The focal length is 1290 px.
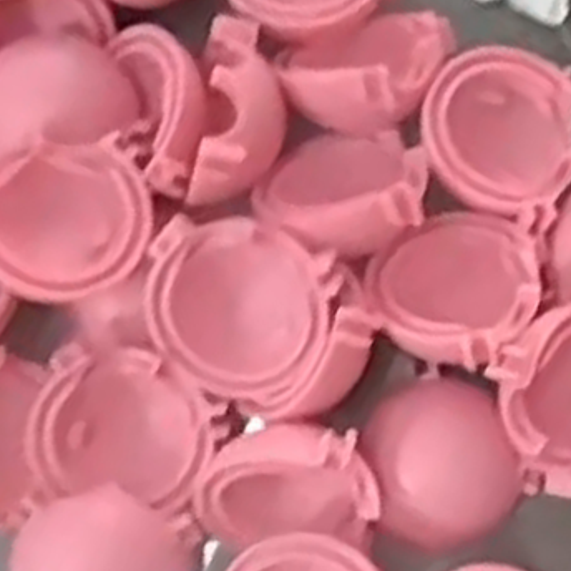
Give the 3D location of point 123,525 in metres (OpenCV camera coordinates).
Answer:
(-0.026, 0.039, 0.217)

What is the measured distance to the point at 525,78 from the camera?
22.4 centimetres

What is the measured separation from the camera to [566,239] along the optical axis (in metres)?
0.220

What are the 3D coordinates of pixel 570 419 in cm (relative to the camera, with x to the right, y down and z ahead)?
(4.9, 2.3, 22.0)

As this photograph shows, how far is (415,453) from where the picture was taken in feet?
0.707

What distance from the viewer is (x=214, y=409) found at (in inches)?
8.61

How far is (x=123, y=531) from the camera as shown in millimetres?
216

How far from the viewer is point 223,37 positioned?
0.727ft

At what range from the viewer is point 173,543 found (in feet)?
0.709

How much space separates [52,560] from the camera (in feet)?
0.710

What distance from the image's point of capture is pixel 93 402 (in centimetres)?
22.7

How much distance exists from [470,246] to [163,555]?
7.3 centimetres

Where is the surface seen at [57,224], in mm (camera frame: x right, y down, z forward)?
(-38, -10, 219)
